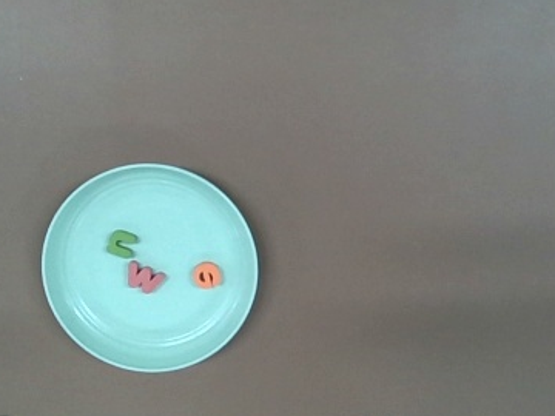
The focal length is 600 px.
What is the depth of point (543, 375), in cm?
58.5
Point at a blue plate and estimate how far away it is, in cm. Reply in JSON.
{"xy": [187, 224], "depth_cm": 55.8}
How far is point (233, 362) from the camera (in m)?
0.59
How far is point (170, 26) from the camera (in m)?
0.53
